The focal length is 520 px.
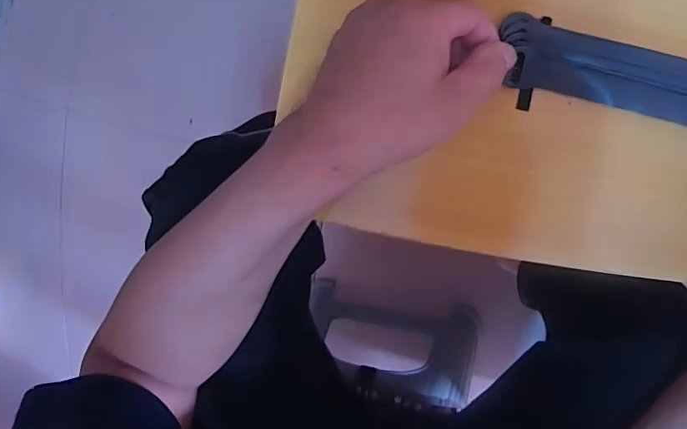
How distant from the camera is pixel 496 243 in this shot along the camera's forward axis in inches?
13.25

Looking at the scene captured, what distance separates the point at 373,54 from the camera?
236 mm

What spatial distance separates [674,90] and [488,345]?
0.604 metres

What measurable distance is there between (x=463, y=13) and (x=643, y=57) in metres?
0.128

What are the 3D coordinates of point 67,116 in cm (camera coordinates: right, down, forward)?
(-59.8, -17.8, 96.9)

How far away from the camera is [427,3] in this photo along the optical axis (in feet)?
0.777

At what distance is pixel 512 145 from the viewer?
1.026 feet

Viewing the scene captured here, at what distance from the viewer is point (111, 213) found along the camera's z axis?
3.163ft

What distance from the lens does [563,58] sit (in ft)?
0.942

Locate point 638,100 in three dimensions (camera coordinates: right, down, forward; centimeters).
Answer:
(18.5, -7.0, 28.1)

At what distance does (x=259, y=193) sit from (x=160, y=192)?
15.4 cm

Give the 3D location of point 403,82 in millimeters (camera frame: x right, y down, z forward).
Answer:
(28, -62, 235)

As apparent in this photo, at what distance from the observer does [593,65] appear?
0.283m

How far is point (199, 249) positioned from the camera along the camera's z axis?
0.954 ft

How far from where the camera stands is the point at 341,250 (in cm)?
87.2
